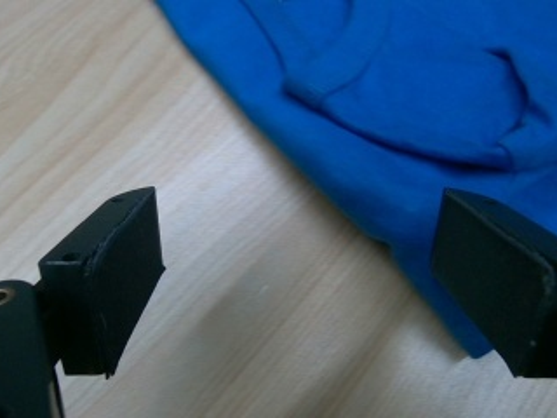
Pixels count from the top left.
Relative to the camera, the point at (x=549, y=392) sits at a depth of 10.9 centimetres.
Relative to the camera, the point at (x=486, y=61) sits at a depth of 13.9 centimetres.
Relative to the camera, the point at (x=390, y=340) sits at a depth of 11.6 centimetres.
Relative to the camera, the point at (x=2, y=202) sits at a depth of 13.9 centimetres.
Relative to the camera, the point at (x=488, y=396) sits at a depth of 11.0 centimetres.
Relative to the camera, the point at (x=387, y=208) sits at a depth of 10.9 centimetres.
